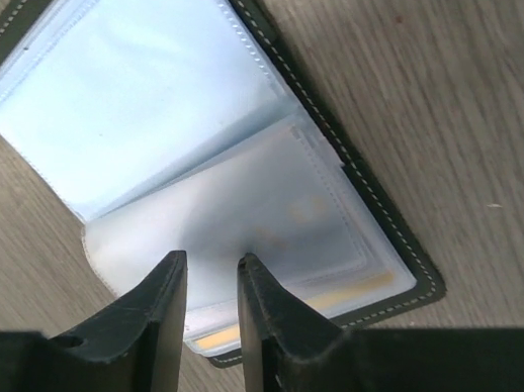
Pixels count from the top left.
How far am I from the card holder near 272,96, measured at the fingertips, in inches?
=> 2.3 in
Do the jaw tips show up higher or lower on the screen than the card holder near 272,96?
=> lower
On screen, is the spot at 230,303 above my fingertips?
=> no
